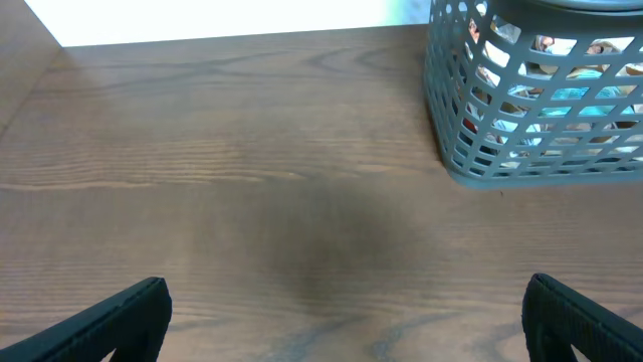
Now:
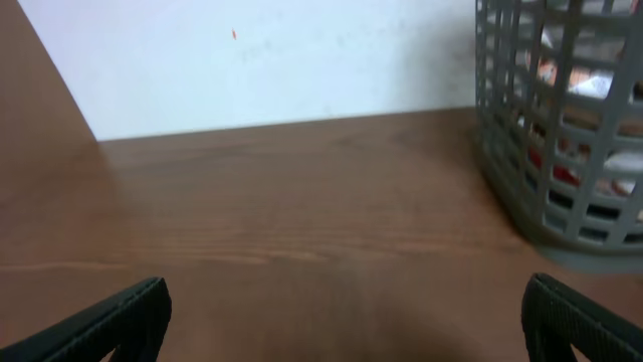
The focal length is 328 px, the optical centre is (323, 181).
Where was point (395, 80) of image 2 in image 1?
out of view
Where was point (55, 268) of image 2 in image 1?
[94, 188]
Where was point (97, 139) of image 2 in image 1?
[63, 45]
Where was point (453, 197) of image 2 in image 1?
[400, 126]
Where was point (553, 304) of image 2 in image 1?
on the gripper
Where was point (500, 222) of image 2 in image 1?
[430, 149]
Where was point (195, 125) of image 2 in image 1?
[166, 33]
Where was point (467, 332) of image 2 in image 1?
[394, 227]
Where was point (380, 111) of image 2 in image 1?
[348, 24]
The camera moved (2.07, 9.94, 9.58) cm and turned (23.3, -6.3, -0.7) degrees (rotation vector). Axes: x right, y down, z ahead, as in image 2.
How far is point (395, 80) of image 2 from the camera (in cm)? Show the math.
Match in image 1: out of view, so can't triangulate
Estimated depth ≈ 57.4 cm
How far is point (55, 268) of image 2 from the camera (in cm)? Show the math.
Match in image 1: (94, 188)
Lens distortion: small
Without the rotation = (94, 188) rotated by (-23.3, 6.3, 0.7) degrees = (125, 322)
Disparity in x = 125 − 55 = 70 px
Pixels from centre = 125 − 323 = -198 px
Depth = (focal length × move right − pixels from centre × move ahead) ÷ disparity = (328 × 2.07 − (-198) × 9.58) ÷ 70 = (678.96 − (-1896.84)) ÷ 70 = 2575.8 ÷ 70 = 36.8 cm
